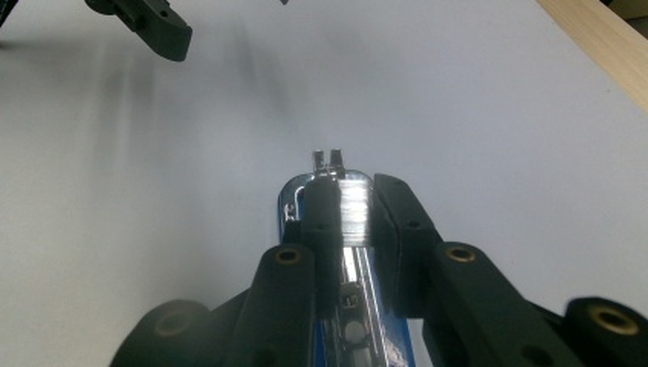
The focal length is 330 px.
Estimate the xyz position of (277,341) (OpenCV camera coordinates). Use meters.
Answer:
(-0.007, 0.023, 0.048)

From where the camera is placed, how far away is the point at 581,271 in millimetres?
170

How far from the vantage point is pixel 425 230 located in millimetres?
74

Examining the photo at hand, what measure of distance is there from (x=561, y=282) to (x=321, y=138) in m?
0.157

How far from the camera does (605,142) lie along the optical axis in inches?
8.57

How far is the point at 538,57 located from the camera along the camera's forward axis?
0.883 ft

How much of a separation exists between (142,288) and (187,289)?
0.023m

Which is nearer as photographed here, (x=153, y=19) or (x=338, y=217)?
(x=338, y=217)

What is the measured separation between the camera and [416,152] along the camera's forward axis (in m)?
0.217

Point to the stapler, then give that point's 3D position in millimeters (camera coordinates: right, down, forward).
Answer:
(294, 202), at (-16, 10, 178)

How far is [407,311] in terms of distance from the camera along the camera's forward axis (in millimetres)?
77

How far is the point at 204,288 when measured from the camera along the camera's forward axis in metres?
0.168

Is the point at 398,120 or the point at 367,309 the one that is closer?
the point at 367,309

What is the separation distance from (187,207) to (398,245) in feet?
0.506

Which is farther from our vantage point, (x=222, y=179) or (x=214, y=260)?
(x=222, y=179)

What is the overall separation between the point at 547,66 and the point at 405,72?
114 mm

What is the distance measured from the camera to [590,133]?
0.730ft

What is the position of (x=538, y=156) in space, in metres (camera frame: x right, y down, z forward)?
(0.139, -0.017, 0.213)
